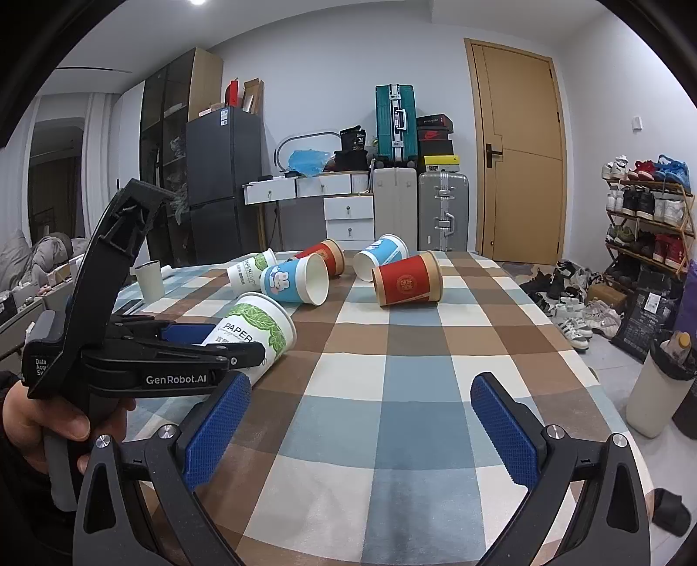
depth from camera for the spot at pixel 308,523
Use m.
0.115 meters
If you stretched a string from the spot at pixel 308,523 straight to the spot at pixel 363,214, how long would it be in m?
1.822 meters
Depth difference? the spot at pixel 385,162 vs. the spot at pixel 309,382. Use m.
1.435 meters
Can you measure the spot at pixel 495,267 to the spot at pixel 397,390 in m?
0.467 meters
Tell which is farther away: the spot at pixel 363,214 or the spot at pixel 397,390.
the spot at pixel 363,214
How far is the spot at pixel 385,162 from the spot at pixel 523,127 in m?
1.529 meters
